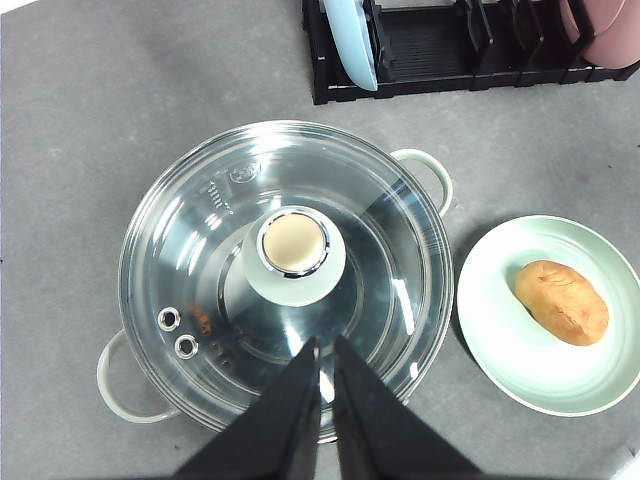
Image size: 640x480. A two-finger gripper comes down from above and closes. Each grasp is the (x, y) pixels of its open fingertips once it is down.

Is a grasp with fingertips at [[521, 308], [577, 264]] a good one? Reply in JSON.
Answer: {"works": true}

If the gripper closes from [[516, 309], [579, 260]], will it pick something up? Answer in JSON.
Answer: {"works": true}

